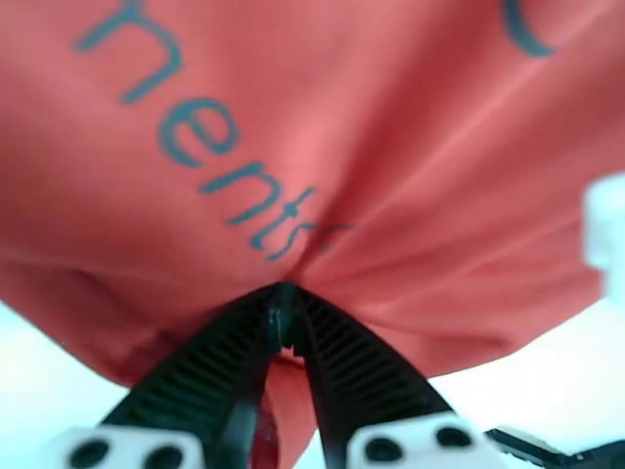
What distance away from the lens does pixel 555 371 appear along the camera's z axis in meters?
0.164

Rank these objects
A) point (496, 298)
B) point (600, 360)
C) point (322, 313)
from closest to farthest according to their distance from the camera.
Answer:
point (322, 313), point (496, 298), point (600, 360)

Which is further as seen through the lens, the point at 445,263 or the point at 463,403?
the point at 463,403

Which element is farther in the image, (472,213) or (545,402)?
(545,402)

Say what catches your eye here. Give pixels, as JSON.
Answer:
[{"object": "red shirt", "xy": [312, 147]}]

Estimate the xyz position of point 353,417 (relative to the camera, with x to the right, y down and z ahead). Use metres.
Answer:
(0.008, 0.034, 0.083)

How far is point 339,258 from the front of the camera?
4.73 inches

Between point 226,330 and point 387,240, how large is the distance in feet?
0.158

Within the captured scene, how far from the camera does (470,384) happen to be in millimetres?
163

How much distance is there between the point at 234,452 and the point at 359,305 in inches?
2.12

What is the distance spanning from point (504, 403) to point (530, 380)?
0.015m

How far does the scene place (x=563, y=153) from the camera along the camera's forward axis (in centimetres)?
11.1

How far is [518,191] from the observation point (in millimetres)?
116

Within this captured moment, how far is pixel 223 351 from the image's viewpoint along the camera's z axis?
10.0 cm

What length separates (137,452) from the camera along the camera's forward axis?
72 mm

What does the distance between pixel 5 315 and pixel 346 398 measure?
0.098 metres

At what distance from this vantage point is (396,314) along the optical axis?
0.133 meters

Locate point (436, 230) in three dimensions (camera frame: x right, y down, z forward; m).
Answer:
(0.033, -0.001, 0.119)
